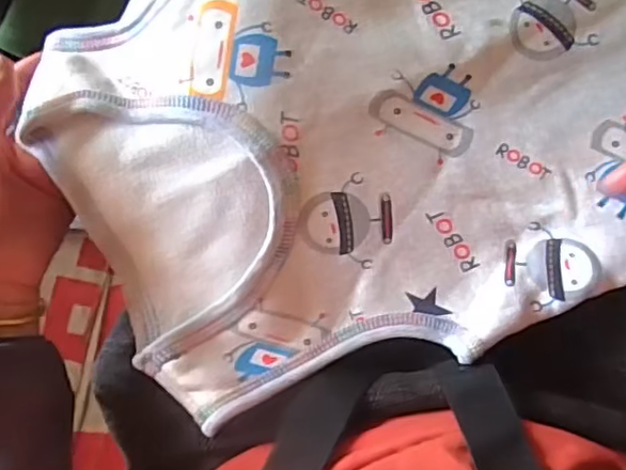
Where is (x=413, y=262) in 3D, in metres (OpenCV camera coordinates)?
(0.057, 0.014, 0.345)

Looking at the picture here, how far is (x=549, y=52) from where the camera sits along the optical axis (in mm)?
321

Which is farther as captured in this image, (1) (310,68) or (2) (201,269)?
(2) (201,269)

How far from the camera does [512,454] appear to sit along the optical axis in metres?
0.289

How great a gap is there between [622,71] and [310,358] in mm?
231

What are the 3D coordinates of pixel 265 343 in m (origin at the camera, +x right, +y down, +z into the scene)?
(-0.024, 0.057, 0.348)

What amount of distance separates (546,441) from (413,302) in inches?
3.75

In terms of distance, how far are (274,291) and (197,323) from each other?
4.3cm

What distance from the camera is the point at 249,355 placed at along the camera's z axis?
348 millimetres

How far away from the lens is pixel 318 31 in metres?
0.315

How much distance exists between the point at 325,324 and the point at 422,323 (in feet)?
0.175

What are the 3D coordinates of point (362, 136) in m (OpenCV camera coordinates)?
(0.027, -0.053, 0.327)

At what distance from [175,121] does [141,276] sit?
86 millimetres

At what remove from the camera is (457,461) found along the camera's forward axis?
0.292 m

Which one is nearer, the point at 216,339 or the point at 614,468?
the point at 614,468

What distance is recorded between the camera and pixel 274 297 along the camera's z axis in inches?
13.50

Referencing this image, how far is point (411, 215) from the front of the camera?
0.340 meters

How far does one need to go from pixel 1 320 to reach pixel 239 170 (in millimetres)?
136

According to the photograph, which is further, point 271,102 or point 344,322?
point 344,322

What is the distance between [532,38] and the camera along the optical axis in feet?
1.044

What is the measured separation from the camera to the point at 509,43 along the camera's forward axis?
0.318m
